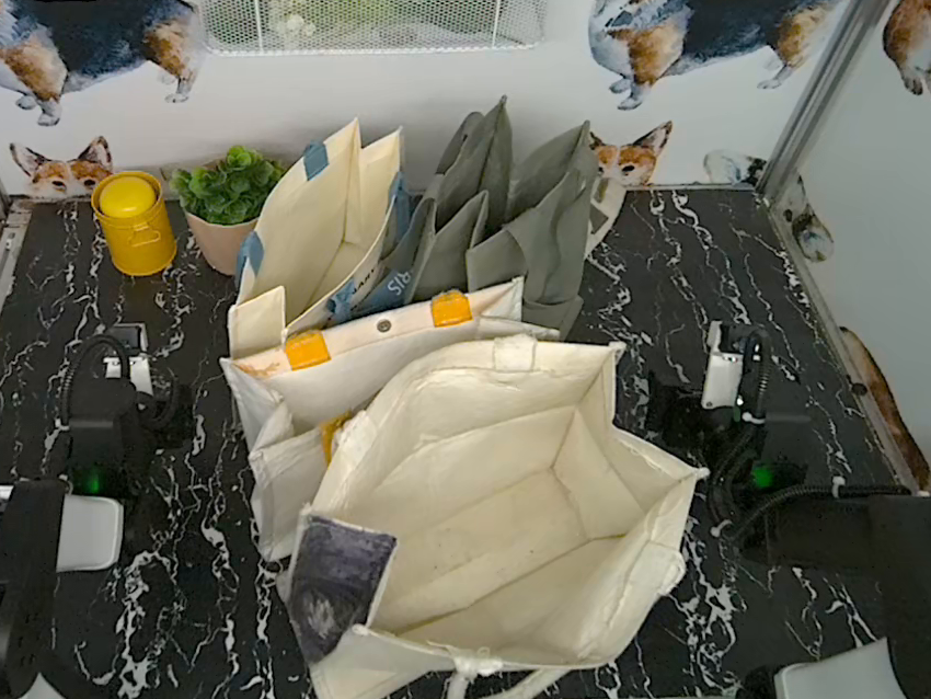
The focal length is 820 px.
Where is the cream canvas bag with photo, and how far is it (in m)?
(495, 522), 0.910 m
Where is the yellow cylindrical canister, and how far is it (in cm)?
(130, 205), 107.0 cm
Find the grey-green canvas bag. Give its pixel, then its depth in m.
(533, 214), 0.821 m
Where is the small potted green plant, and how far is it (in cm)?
(221, 197), 104.6 cm
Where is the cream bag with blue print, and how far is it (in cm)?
(333, 224), 109.4 cm
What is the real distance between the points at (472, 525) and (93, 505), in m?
0.419
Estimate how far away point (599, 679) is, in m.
0.811
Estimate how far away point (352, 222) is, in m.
1.129
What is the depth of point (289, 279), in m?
1.031
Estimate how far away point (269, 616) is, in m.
0.851
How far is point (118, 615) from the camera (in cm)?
85.3
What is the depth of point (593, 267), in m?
1.159
